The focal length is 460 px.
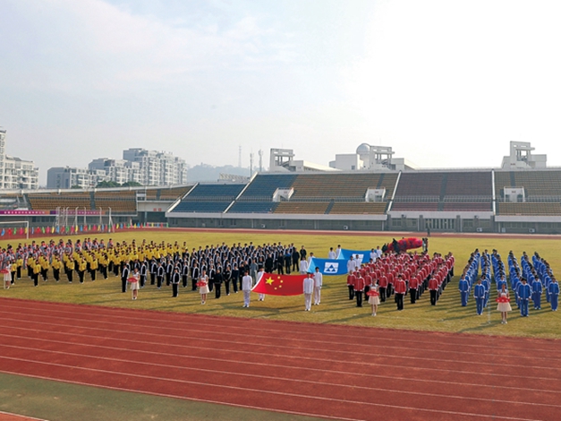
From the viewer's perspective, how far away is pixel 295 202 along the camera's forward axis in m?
72.2

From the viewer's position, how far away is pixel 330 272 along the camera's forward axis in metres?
23.6

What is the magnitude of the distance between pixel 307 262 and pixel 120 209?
2484 inches

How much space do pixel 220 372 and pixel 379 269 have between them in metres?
9.49

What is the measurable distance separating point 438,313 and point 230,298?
7.95 metres

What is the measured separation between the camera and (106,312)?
15781 millimetres

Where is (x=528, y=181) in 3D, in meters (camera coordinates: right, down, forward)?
(36.43, -4.27, 65.17)

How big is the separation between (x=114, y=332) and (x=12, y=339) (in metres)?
2.55

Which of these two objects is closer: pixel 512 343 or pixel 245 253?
pixel 512 343

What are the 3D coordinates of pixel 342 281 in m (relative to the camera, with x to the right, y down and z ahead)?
(3.05, 3.49, 22.26)

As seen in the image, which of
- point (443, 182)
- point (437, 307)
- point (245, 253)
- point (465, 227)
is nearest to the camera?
point (437, 307)

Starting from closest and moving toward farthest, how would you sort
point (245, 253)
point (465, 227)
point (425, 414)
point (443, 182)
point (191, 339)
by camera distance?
1. point (425, 414)
2. point (191, 339)
3. point (245, 253)
4. point (465, 227)
5. point (443, 182)

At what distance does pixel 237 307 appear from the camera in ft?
54.0

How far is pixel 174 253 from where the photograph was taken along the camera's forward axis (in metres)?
26.1

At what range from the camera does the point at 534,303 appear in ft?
51.5

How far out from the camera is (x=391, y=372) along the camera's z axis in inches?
384

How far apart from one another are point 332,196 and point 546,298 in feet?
183

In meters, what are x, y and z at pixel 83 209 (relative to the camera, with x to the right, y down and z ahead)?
(-31.40, -0.21, 74.89)

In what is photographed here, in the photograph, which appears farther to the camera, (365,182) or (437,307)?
(365,182)

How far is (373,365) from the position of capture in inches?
398

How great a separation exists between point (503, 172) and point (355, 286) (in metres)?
62.4

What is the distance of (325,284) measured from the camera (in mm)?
21587
